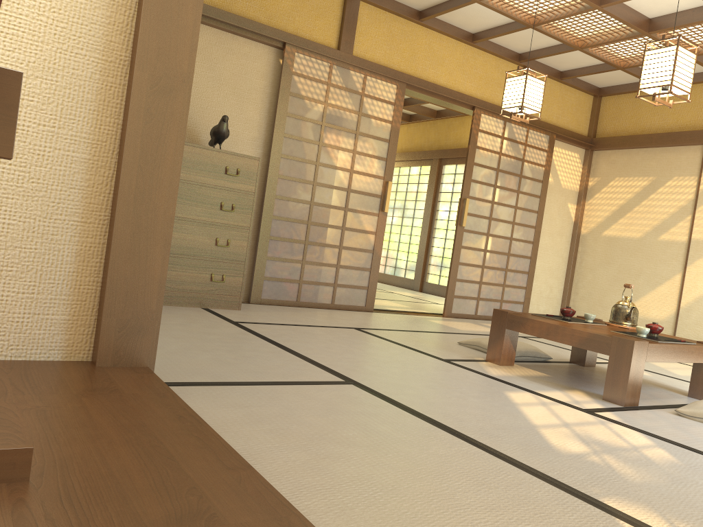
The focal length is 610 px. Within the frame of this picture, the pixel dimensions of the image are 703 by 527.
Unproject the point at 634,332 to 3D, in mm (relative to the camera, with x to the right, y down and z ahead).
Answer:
(1727, 422, 3722)

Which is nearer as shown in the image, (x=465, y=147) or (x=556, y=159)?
(x=556, y=159)

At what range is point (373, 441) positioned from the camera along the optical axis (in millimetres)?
2025

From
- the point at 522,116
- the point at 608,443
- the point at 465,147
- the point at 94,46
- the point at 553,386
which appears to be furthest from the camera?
the point at 465,147

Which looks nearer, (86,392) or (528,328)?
(86,392)

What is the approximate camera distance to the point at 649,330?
11.5ft

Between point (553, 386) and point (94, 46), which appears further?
point (553, 386)

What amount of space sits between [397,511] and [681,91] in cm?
348

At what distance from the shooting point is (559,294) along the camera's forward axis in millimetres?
7686

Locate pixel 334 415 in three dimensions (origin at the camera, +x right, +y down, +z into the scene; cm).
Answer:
(-6, 56, 226)

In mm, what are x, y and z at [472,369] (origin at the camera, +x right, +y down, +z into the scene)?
(721, 631, 3621)

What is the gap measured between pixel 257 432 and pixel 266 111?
3.86 meters

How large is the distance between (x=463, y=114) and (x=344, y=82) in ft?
14.6

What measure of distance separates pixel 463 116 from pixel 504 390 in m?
7.29

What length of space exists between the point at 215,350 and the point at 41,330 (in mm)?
1219

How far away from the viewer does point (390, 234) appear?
11026 millimetres

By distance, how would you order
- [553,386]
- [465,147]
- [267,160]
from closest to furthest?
1. [553,386]
2. [267,160]
3. [465,147]

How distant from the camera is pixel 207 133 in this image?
198 inches

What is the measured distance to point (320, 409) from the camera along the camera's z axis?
7.60ft

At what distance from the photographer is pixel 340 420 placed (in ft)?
7.25

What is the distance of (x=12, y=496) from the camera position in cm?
105

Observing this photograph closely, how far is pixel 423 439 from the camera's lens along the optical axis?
2126mm

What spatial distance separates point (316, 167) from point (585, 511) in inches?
166
